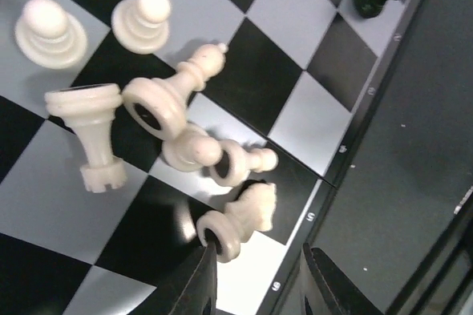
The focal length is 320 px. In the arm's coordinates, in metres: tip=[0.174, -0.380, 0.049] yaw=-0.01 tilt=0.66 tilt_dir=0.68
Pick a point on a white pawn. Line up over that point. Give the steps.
White pawn: at (50, 36)
Where the gripper would land: (227, 242)
Gap right in the image: about -0.053 m
Gap up in the image: about 0.060 m
Image right, in the arm's axes = (cos(yaw), sin(yaw)) = (cos(-0.01), sin(-0.01)) = (1.000, -0.010)
Image up, in the arm's axes = (-sin(yaw), cos(yaw)) = (0.010, 1.000)
Move = gap right * image right + gap up * image up = -0.053 * (1.000, -0.010) + 0.060 * (0.010, 1.000) = (-0.052, 0.061) m
New position = tip + move = (0.174, -0.380) + (-0.052, 0.061) = (0.122, -0.319) m
Length of the move = sqrt((-0.052)^2 + 0.061^2) = 0.080 m
Already lined up (within 0.02 m)? 0.080 >= 0.02, so no
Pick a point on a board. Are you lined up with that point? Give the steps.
Board: at (86, 255)
Where the gripper would land: (227, 242)
Gap right in the image: about -0.046 m
Gap up in the image: about 0.004 m
Image right, in the arm's axes = (cos(yaw), sin(yaw)) = (cos(-0.01), sin(-0.01)) = (1.000, -0.010)
Image up, in the arm's axes = (-sin(yaw), cos(yaw)) = (0.010, 1.000)
Move = gap right * image right + gap up * image up = -0.046 * (1.000, -0.010) + 0.004 * (0.010, 1.000) = (-0.046, 0.004) m
New position = tip + move = (0.174, -0.380) + (-0.046, 0.004) = (0.128, -0.376) m
Length of the move = sqrt((-0.046)^2 + 0.004^2) = 0.046 m
Lined up (within 0.02 m)? 0.046 >= 0.02, so no
